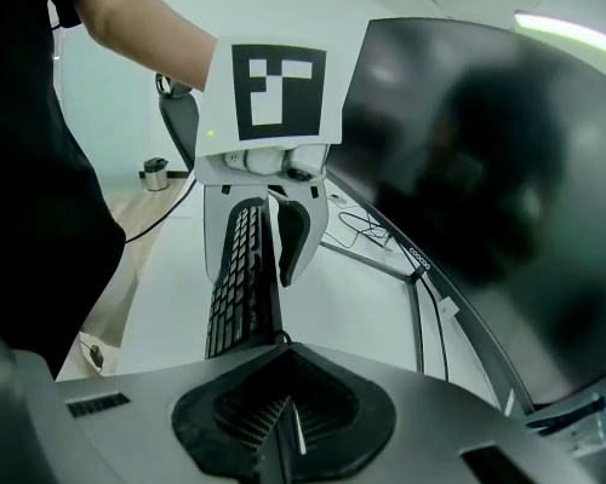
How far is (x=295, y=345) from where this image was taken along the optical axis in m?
0.100

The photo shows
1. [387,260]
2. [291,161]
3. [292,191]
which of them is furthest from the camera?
[387,260]

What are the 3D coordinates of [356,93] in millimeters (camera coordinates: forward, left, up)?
(313, -112, 302)

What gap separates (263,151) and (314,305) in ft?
0.760

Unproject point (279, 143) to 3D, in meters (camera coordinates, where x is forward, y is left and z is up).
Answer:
(0.106, 0.014, 0.061)

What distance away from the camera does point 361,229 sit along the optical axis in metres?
0.517

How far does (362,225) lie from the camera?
536 millimetres

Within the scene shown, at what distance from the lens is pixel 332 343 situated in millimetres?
235

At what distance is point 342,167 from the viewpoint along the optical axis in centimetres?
39.7

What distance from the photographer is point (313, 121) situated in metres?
0.105

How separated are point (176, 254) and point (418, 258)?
1.322 ft

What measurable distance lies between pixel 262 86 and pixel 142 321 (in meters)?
0.275

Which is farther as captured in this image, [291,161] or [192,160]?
[192,160]

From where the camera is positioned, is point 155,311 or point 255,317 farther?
point 155,311

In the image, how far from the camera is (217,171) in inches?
4.70

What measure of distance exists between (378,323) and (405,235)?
0.512 ft

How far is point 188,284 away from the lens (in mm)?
235

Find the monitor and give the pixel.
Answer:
[482, 166]
